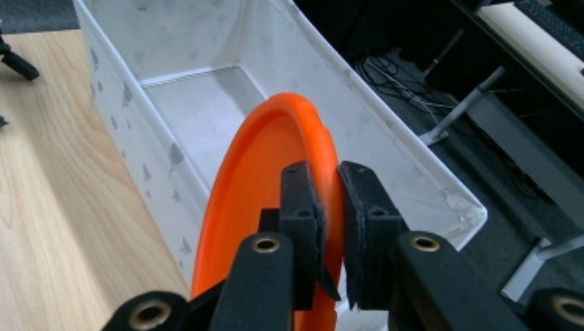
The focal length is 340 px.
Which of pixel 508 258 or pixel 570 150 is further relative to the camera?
pixel 508 258

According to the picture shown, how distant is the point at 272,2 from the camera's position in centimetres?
52.7

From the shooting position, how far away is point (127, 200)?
0.448 meters

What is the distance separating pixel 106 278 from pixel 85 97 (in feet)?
0.916

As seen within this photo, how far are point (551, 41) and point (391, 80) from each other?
973 mm

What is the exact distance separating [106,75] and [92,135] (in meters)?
0.153

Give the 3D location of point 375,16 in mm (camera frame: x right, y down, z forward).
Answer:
(425, -759, 1713)

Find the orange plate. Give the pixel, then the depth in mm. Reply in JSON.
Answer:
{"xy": [264, 189], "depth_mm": 204}

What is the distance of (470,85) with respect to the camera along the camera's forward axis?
194.2cm

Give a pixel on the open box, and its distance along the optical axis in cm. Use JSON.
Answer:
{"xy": [202, 119], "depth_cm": 55.5}

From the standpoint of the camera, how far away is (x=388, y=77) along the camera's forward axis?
2.040m

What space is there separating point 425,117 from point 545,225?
2.713 feet

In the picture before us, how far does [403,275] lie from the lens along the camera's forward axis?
67 millimetres

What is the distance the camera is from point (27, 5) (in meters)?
1.326

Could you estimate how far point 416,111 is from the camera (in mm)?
1930

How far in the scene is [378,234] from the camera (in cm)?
7.6

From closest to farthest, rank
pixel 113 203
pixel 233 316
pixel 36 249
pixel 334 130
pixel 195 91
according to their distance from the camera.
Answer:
pixel 233 316
pixel 36 249
pixel 113 203
pixel 334 130
pixel 195 91

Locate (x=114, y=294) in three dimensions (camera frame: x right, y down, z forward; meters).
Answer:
(-0.200, 0.146, 0.385)

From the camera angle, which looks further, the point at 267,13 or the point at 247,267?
the point at 267,13
